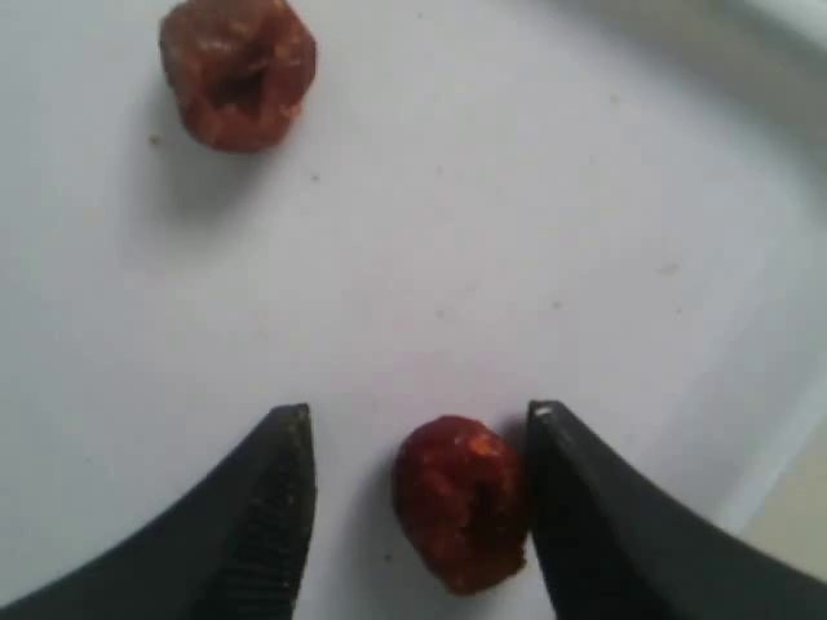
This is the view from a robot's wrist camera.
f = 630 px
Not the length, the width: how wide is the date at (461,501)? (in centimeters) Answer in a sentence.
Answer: Width-wise, the date at (461,501) comes in at 2.4 cm.
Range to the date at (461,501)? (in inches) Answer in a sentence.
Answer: The camera is separated from the date at (461,501) by 4.2 in.
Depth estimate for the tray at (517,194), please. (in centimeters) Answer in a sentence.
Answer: The estimated depth of the tray at (517,194) from the camera is 11.7 cm.
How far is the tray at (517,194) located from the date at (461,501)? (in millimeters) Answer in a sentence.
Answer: Going straight from the tray at (517,194) to the date at (461,501) covers 55 mm.
